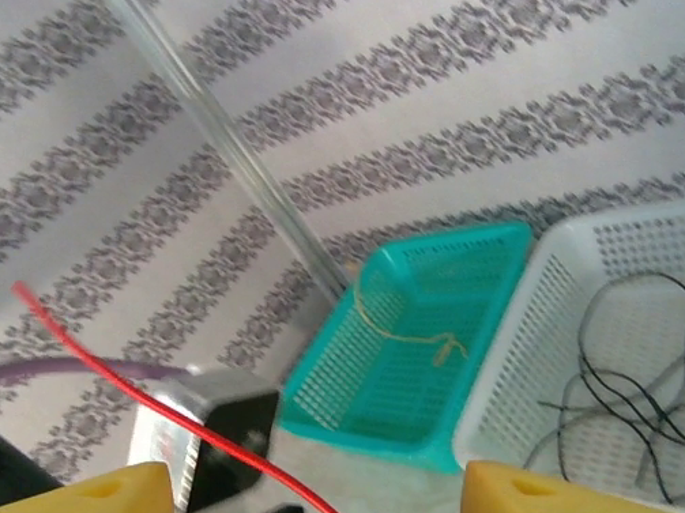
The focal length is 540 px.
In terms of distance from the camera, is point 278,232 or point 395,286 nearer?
point 395,286

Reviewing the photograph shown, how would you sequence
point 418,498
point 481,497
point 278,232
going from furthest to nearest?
point 278,232
point 418,498
point 481,497

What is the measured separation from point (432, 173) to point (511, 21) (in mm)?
239

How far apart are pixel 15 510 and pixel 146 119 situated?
837mm

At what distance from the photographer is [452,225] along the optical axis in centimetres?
83.2

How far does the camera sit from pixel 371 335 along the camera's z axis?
801 millimetres

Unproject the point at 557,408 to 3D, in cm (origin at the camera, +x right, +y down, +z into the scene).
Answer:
(22.3, 15.9, 55.9)

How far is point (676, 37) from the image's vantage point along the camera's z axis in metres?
0.529

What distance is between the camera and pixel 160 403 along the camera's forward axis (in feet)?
0.542

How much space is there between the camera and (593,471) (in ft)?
1.648

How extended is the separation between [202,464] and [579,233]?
0.585 m

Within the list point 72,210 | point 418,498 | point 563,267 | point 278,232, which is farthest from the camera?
point 278,232

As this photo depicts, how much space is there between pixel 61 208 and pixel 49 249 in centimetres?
6.0

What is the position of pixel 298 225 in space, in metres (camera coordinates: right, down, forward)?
(-0.081, -0.057, 0.998)

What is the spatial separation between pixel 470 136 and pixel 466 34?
0.432 feet

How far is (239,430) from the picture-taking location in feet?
0.586

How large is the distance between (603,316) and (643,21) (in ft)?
1.025

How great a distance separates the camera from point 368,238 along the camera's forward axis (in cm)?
95.2

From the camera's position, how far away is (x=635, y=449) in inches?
19.61

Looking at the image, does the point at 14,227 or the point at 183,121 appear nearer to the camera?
the point at 14,227

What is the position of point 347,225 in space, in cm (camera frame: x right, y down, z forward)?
(0.9, -5.4, 95.2)

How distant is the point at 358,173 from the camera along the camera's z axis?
853 millimetres

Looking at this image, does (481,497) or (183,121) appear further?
(183,121)
